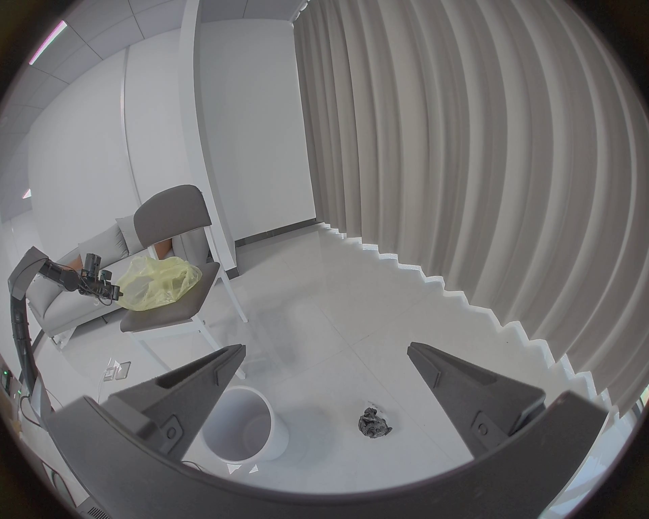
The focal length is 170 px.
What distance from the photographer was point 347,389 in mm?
596

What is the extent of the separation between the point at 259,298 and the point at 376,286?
0.81 meters

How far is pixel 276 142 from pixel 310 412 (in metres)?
2.33

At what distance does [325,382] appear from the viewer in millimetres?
631

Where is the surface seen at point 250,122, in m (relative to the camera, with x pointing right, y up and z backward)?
(-0.806, 1.498, -1.515)

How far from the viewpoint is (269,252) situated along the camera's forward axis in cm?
182.6

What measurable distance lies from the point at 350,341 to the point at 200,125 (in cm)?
176.8

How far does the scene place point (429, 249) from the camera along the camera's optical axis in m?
1.04

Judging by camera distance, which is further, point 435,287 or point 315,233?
point 315,233

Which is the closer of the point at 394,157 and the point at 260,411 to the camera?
the point at 260,411

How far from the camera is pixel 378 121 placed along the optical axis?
0.96 m

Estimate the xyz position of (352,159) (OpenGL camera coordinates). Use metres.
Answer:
(0.247, 0.887, -1.420)

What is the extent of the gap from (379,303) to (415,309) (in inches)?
8.21

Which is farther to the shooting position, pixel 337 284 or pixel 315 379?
pixel 337 284

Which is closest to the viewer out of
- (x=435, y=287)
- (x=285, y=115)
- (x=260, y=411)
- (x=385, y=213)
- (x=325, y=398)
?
(x=260, y=411)

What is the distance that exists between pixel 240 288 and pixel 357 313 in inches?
36.32

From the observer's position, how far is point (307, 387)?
0.62 m

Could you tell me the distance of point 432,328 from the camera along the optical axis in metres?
0.77

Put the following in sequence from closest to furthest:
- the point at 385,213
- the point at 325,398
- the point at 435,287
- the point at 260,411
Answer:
the point at 260,411 → the point at 325,398 → the point at 435,287 → the point at 385,213

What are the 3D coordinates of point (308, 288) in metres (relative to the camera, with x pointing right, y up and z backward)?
(-0.115, -0.199, -1.216)

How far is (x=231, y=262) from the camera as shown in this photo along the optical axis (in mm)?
1404

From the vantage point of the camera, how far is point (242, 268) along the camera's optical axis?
159.6 cm

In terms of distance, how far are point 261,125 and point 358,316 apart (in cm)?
211.0
